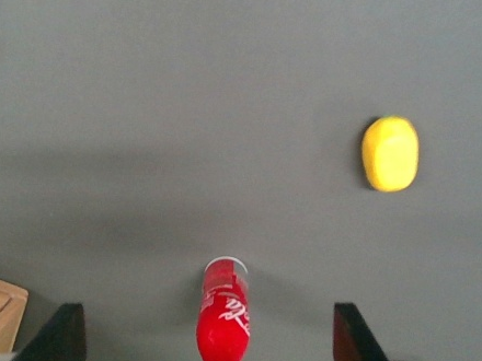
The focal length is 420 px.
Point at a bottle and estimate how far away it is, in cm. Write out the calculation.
Pixel: (224, 329)
Endpoints: (196, 335), (250, 335)
Size in the image = 250 - 196 = 54 px
True size ≈ 5.2 cm
Depth = focal length * true size / size in the image = 420 * 5.2 / 54 = 40.4 cm
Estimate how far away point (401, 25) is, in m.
0.429
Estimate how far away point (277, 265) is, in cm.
51.0
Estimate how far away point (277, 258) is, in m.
0.507
